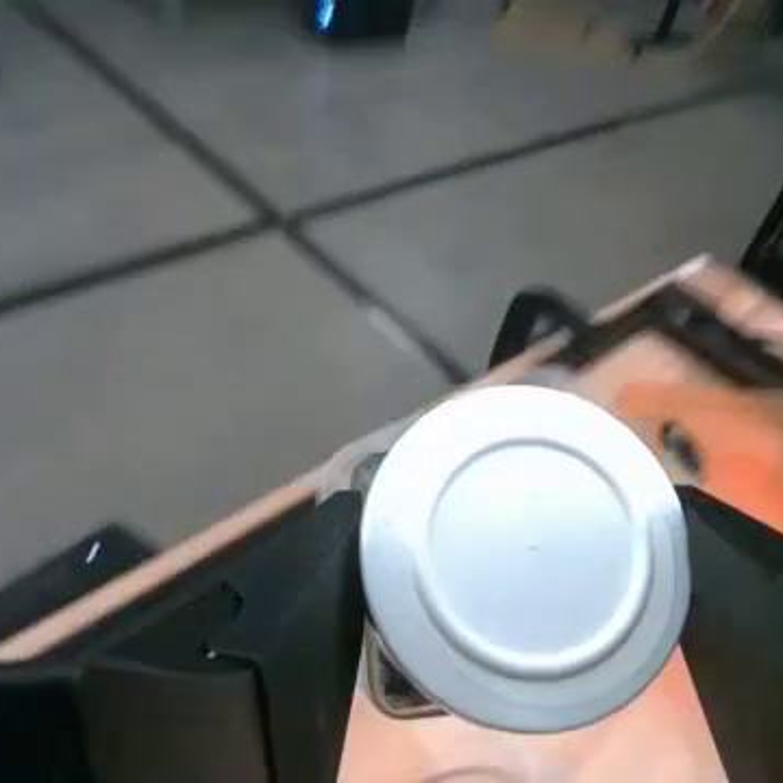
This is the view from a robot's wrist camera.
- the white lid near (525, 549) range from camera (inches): 4
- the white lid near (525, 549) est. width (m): 0.04
